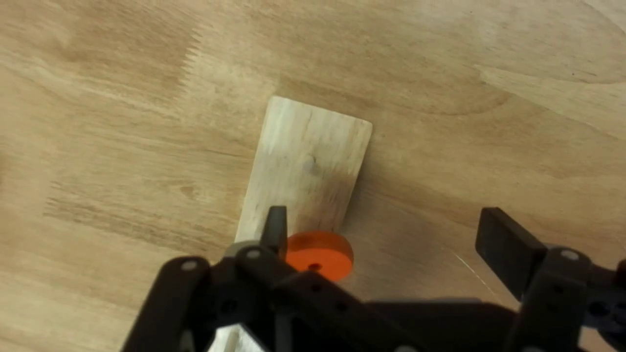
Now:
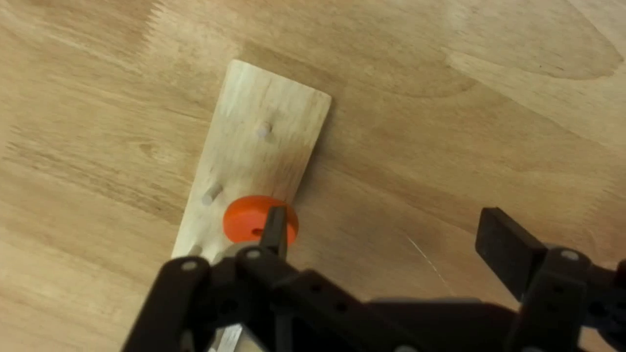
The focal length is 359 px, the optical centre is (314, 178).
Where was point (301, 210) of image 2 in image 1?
[348, 238]
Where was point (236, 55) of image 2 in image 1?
[273, 91]
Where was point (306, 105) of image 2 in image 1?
[348, 134]
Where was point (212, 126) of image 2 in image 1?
[255, 163]
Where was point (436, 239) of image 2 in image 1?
hidden
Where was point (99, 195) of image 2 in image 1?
[142, 242]
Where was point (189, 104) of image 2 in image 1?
[228, 143]
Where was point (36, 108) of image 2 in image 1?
[76, 162]
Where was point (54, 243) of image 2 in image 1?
[98, 295]
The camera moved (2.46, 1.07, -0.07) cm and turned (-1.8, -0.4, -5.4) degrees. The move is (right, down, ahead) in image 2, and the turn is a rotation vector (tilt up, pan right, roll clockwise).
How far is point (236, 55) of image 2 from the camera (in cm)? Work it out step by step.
Match in image 1: (273, 91)
Lens distortion: small
Without the rotation = (273, 91) rotated by (1.8, 0.4, 5.4) degrees = (284, 76)
Shift in x = 284 - 236 = 48 px
Pixels from centre = 284 - 314 = -30 px
Depth = (focal length · move right - pixels from centre · move ahead) / shift = (359 · 2.46 - (-30) · (-0.07)) / 48 = (883.14 - 2.1) / 48 = 881.04 / 48 = 18.4 cm
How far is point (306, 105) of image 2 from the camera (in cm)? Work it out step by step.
Match in image 1: (348, 134)
Lens distortion: small
Without the rotation = (348, 134) rotated by (1.8, 0.4, 5.4) degrees = (355, 126)
Shift in x = 355 - 306 = 49 px
Pixels from centre = 355 - 314 = 41 px
Depth = (focal length · move right - pixels from centre · move ahead) / shift = (359 · 2.46 - 41 · (-0.07)) / 49 = (883.14 - (-2.87)) / 49 = 886.01 / 49 = 18.1 cm
